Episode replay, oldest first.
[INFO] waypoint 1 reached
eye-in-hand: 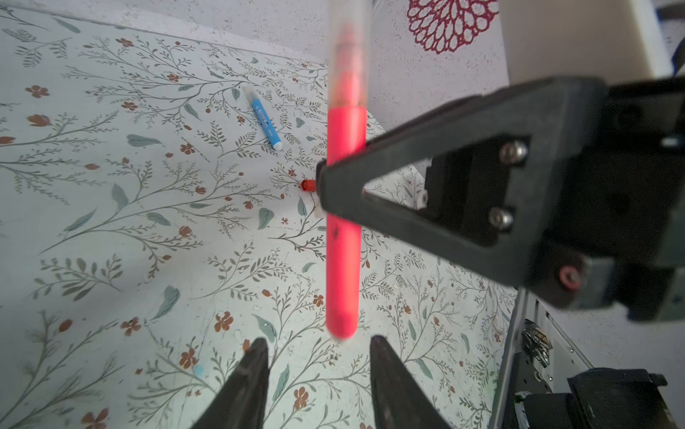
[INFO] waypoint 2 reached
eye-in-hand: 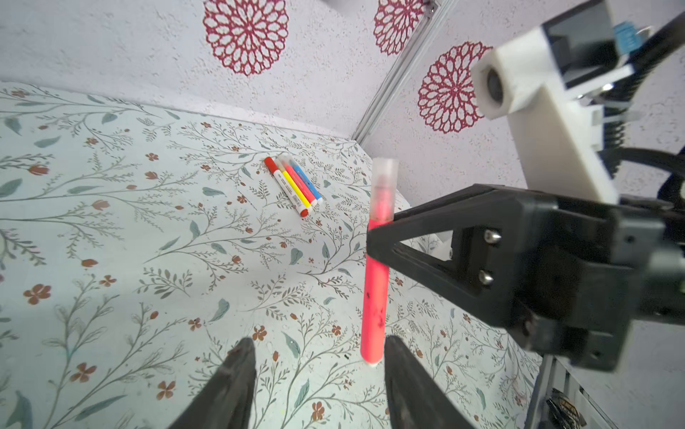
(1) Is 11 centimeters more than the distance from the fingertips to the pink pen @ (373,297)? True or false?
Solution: True.
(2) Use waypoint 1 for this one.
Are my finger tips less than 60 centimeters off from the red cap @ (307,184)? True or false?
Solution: True.
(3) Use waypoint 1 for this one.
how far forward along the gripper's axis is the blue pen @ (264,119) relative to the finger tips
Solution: 35.2 centimeters.
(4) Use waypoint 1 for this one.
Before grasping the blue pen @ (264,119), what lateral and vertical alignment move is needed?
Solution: Left by 8.9 centimeters, up by 3.9 centimeters.
